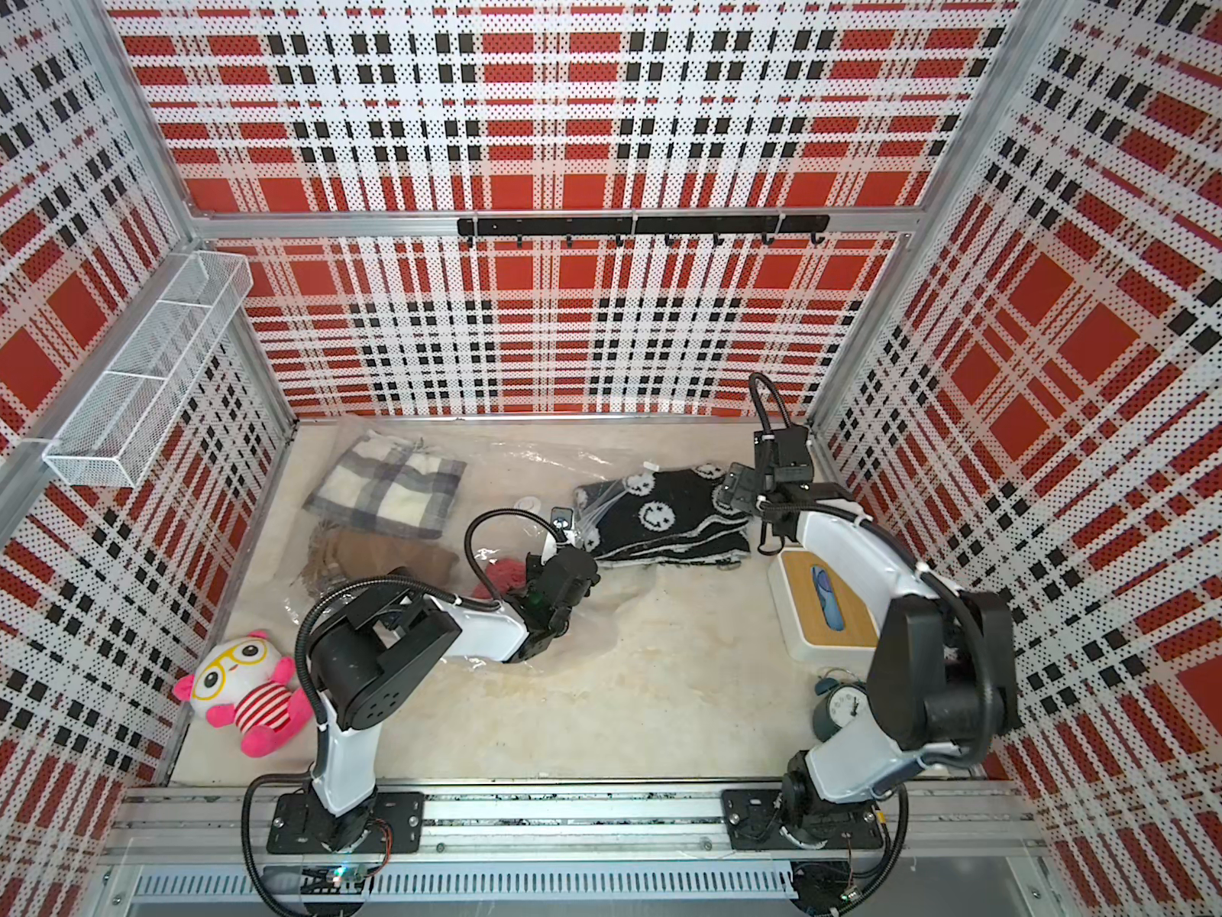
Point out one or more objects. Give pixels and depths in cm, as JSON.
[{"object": "aluminium front rail", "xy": [932, 822], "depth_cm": 76.5}, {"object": "pink striped plush toy", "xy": [242, 683], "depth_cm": 79.0}]
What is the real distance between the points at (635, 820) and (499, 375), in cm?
84.7
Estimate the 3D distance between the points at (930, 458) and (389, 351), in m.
1.006
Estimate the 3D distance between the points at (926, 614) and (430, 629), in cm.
42.3
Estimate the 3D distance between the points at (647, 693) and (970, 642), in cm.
46.1
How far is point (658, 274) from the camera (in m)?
1.022
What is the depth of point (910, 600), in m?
0.475
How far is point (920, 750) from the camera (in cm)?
50.9
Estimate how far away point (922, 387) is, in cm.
95.1
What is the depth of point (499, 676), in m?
0.880
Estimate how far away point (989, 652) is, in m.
0.463
